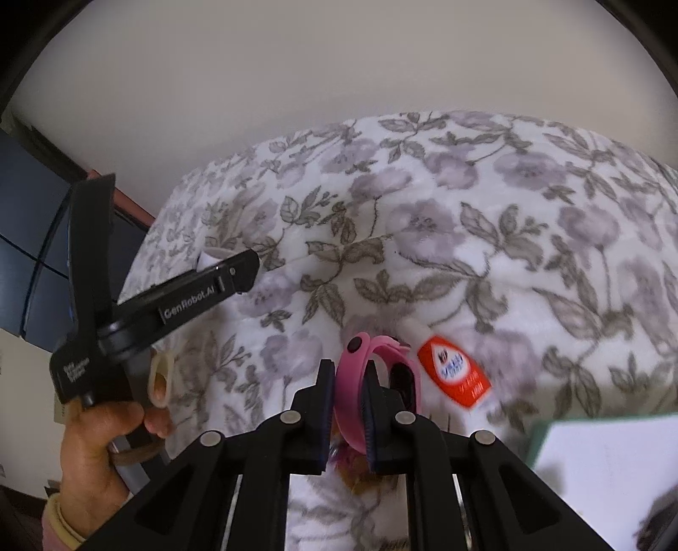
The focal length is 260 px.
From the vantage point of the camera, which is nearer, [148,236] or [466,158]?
[466,158]

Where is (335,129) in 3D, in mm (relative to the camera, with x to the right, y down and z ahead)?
(-12, -248, 325)

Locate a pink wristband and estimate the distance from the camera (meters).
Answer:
(349, 389), 0.100 meters

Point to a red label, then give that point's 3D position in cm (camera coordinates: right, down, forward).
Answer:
(456, 372), at (6.8, 4.4, 14.3)

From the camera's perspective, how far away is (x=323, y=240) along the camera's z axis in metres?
0.252

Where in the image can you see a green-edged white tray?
[602,466]

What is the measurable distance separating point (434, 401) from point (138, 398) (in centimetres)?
19.4

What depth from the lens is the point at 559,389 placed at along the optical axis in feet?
0.399

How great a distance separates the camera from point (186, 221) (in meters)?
0.439

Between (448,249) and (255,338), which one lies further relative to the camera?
(255,338)

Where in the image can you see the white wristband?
(211, 254)

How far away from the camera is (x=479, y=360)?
15.5 centimetres

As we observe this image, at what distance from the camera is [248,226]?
1.054 ft

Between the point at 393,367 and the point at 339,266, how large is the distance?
107 mm

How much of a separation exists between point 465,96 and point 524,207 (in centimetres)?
18.1

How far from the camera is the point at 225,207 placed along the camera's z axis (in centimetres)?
37.6

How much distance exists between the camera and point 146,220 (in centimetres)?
117.7

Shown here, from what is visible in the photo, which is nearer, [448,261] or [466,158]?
[448,261]

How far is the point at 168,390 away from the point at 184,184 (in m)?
0.640

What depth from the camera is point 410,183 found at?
23.1 centimetres

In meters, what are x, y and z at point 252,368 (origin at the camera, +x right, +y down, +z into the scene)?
(-0.087, 0.067, 0.233)
